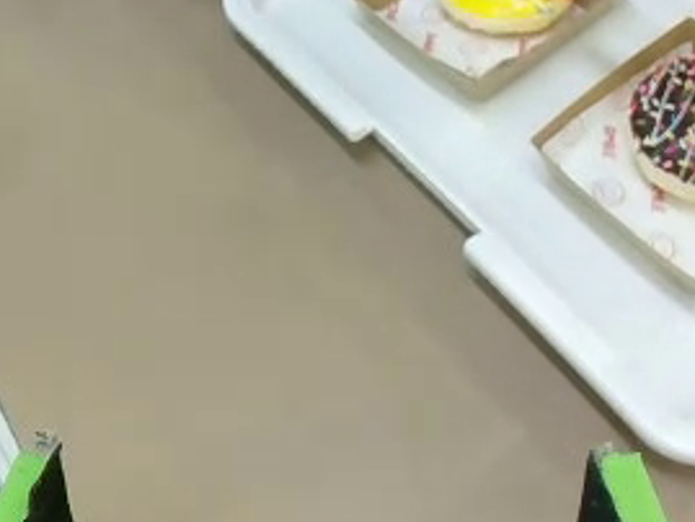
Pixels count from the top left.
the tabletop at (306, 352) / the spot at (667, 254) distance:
20 cm
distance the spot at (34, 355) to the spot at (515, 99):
33 cm
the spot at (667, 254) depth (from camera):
48 cm
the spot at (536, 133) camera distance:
55 cm
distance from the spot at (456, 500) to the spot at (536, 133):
22 cm
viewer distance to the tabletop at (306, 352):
50 cm
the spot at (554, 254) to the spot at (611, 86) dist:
11 cm
